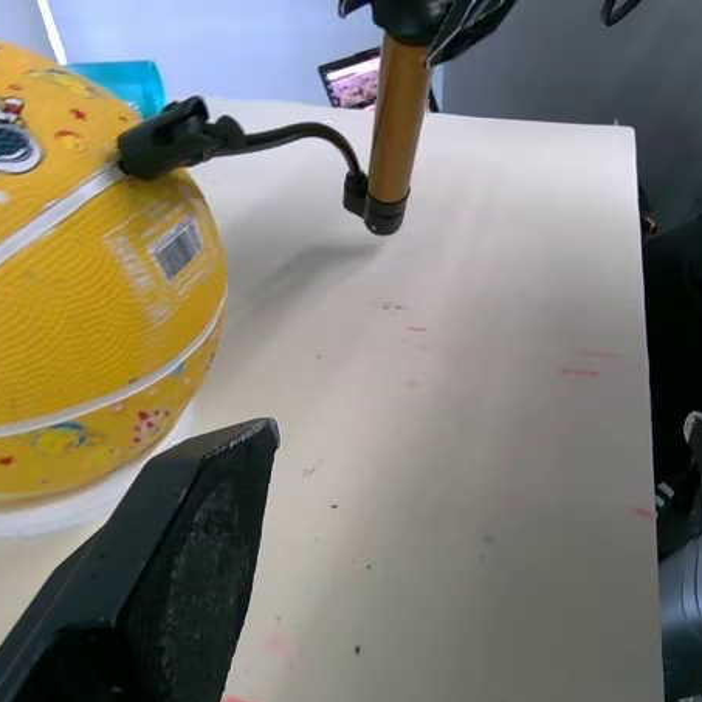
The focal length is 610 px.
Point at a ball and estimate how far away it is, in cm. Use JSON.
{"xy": [79, 275], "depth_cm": 19.1}
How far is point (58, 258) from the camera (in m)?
0.19
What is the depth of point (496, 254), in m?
0.44
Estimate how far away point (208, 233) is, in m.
0.25
